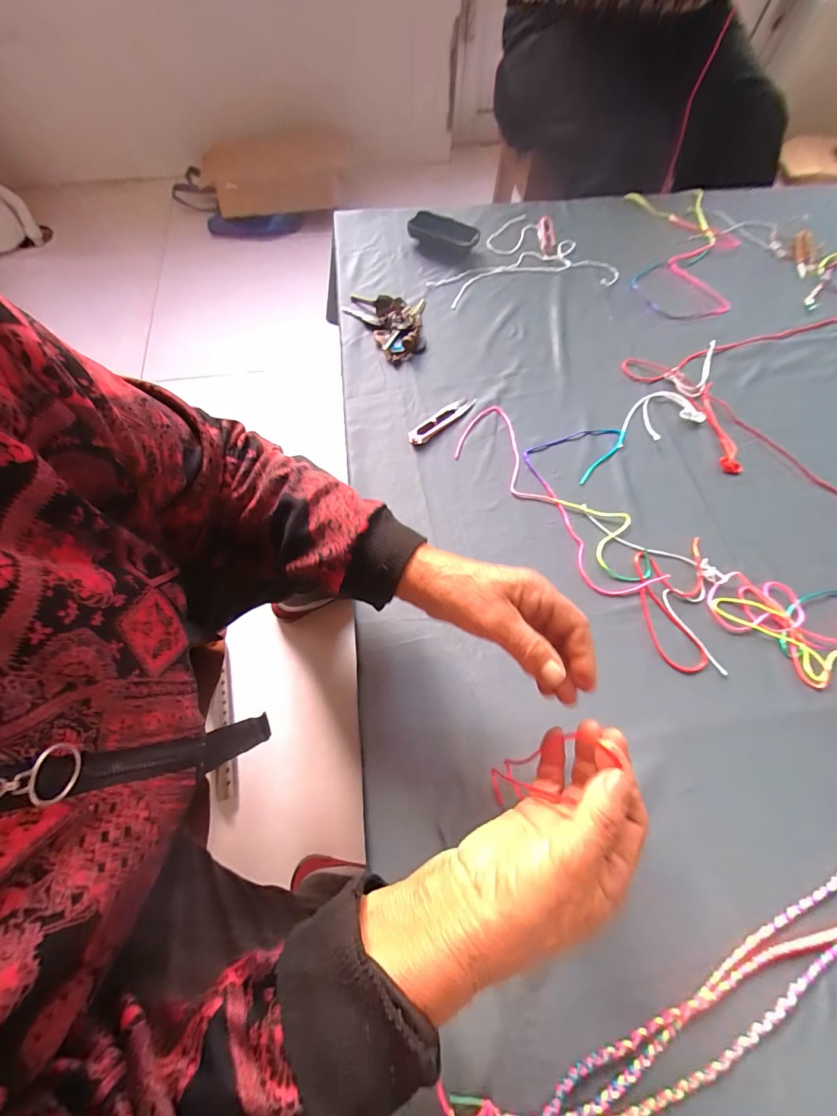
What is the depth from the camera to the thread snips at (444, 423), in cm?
48.7
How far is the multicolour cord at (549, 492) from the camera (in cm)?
45.4
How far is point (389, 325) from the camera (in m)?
0.53
